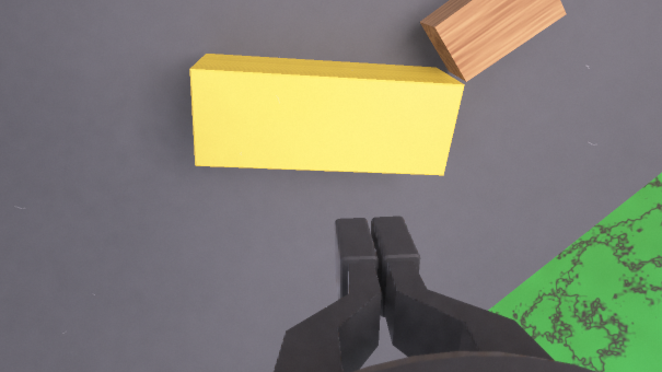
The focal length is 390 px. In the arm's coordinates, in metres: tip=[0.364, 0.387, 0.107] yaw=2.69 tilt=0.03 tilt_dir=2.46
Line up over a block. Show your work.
Block: pixel (322, 115)
Going straight down, the gripper lands at: (327, 110)
Error right in the picture ≈ -0.004 m
Error up in the picture ≈ -0.002 m
Picture right, in the arm's axes = (cos(yaw), sin(yaw)) = (cos(2.69), sin(2.69)) = (-0.900, 0.436)
Picture up, in the arm's axes = (-sin(yaw), cos(yaw)) = (-0.436, -0.900)
Move = error right × picture right + error up × picture up = -0.004 × (-0.900, 0.436) + (-0.002) × (-0.436, -0.900) = (0.004, 0.000) m
Target = tip + move = (0.364, 0.387) + (0.004, 0.000) = (0.368, 0.387) m
Distance to move = √(0.004² + 0.000²) = 0.004 m
Already lined up (within 0.02 m)? 0.004 < 0.02, so yes
